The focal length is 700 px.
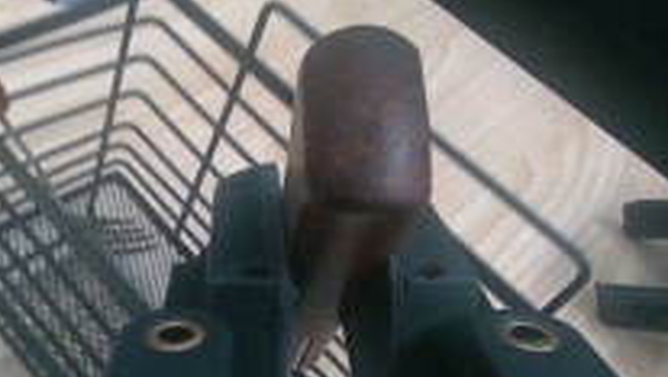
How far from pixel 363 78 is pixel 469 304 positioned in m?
0.028

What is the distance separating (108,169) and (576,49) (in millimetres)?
1139

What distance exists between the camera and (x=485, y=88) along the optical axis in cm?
49.9

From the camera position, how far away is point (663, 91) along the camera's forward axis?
125.3cm

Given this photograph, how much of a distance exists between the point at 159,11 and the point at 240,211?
0.355m

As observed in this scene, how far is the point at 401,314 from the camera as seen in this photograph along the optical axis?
3.15 inches

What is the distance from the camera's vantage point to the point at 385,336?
0.266 feet

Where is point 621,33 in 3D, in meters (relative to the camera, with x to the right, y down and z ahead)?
(0.478, -0.261, 1.256)

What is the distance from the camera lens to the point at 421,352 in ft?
0.265

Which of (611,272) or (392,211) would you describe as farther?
(611,272)

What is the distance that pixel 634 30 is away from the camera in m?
1.241

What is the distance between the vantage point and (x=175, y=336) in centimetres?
7.2

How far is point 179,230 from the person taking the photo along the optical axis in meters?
0.311

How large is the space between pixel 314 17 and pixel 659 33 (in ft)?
3.059

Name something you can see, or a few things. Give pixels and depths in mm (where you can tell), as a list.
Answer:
- dark brown wooden handle (353, 140): 73 mm
- wire basket (95, 188)

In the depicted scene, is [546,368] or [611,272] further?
[611,272]

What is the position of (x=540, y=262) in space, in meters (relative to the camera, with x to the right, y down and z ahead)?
(0.114, 0.042, 0.410)

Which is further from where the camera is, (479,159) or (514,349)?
(479,159)
